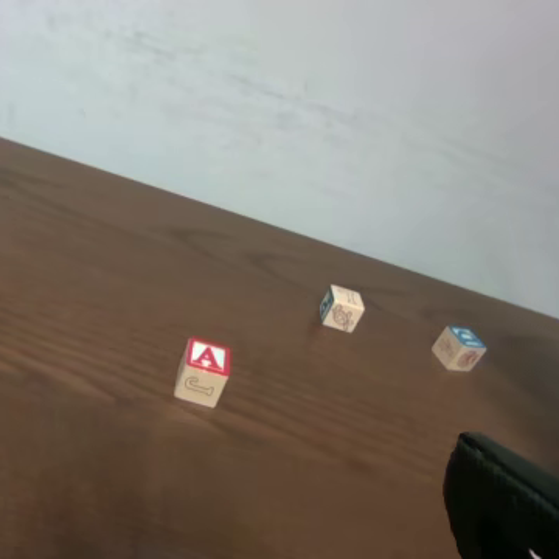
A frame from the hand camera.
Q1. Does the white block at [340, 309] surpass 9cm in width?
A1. No

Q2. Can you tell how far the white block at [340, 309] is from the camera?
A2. 45.8cm

